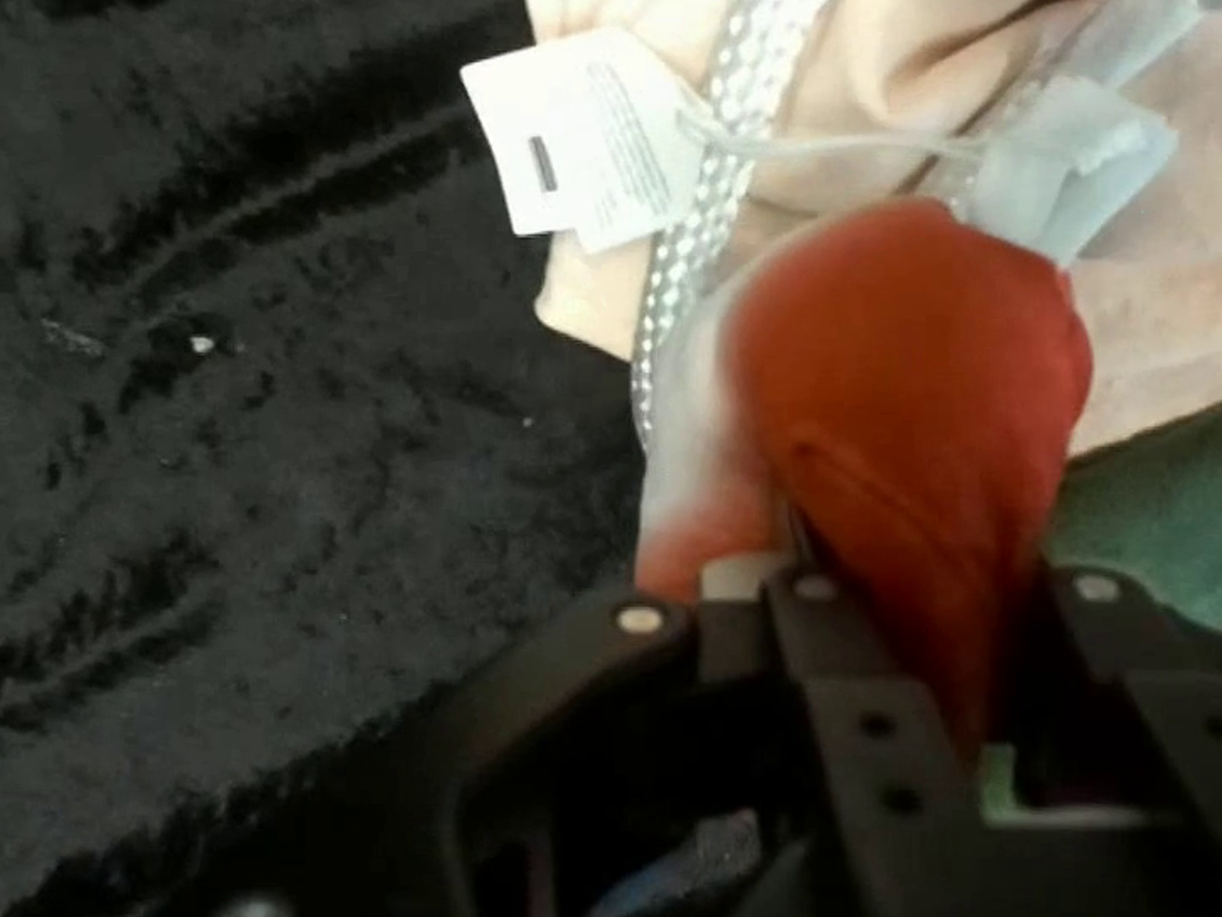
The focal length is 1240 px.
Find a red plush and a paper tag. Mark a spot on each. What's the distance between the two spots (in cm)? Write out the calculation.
Red plush: pixel (917, 378), depth ≈ 13.6 cm
Paper tag: pixel (587, 149), depth ≈ 21.8 cm
Offset across the image ≈ 5.7 cm
Depth offset = 21.8 − 13.6 = 8.2 cm
Straight-line distance = √(offset across the image² + depth offset²) = √(5.7² + 8.2²) = 10.0 cm
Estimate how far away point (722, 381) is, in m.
0.144
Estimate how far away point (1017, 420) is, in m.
0.137
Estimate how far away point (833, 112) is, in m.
0.195
